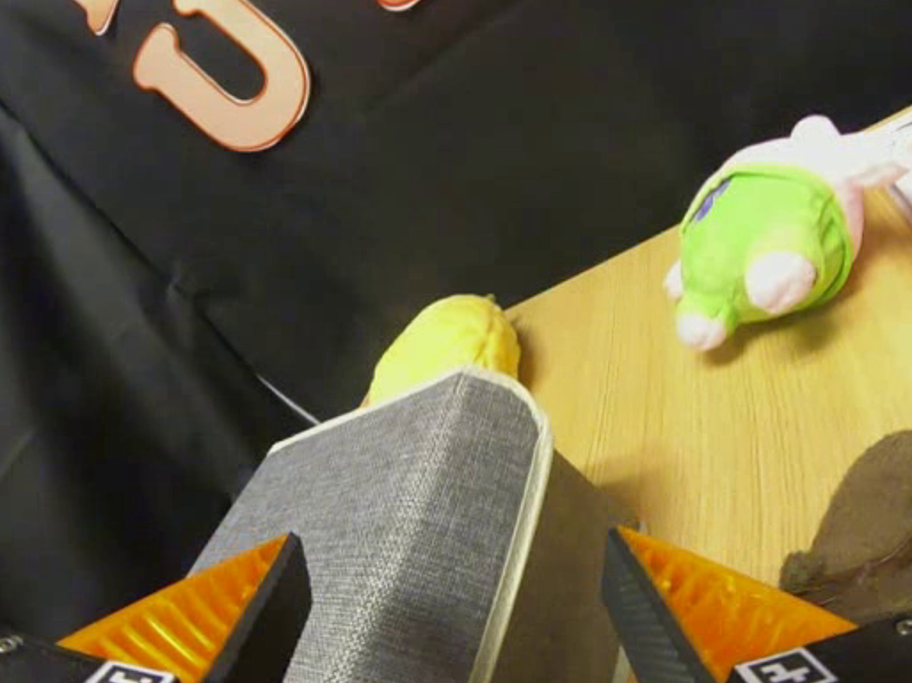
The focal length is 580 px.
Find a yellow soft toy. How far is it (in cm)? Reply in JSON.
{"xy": [448, 342], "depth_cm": 52.5}
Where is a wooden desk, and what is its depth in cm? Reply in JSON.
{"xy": [722, 422], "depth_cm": 34.1}
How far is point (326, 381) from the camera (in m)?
1.11
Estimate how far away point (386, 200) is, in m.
0.80
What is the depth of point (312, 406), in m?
1.17
